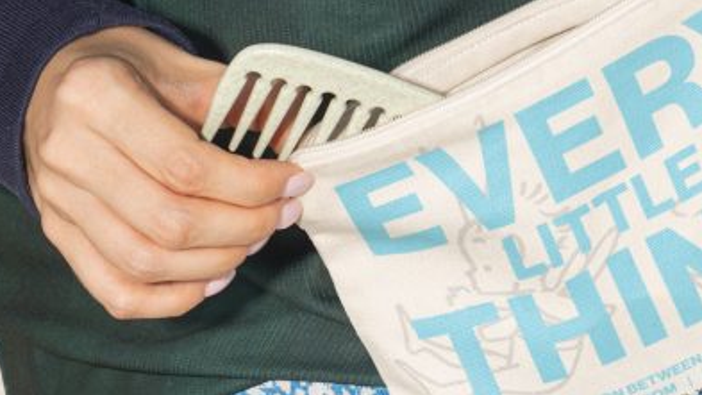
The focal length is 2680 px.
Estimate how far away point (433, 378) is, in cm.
100.6
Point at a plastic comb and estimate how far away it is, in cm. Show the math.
Pixel: (306, 99)
Opposite edges: (211, 100), (443, 95)
Apparent size = √((443 − 211)² + (100 − 95)²) = 232 px
Real size ≈ 8.4 cm
Distance from the camera = focal length × real size ÷ apparent size = 2680 × 8.4 ÷ 232 = 97.0 cm
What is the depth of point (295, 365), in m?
1.06
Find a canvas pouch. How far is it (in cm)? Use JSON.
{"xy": [615, 201], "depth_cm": 98.8}
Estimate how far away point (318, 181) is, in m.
0.96
